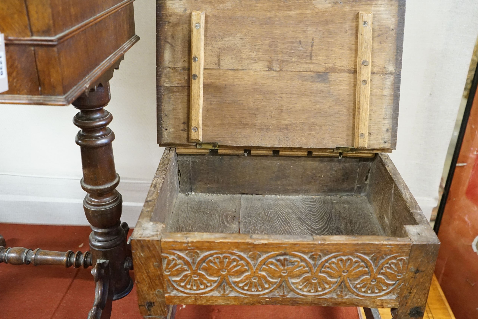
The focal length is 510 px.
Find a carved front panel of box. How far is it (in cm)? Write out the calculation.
Pixel: (284, 274)
Opposite edges: (164, 272), (403, 276)
Apparent span = √((403 − 164)² + (276 − 272)²) = 239 px
Real span ≈ 41.9 cm
Distance = focal length × real span ÷ apparent span = 510 × 41.9 ÷ 239 = 89.4 cm
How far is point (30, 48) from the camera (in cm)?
75.3
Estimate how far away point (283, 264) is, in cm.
88.4
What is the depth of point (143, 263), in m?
0.873
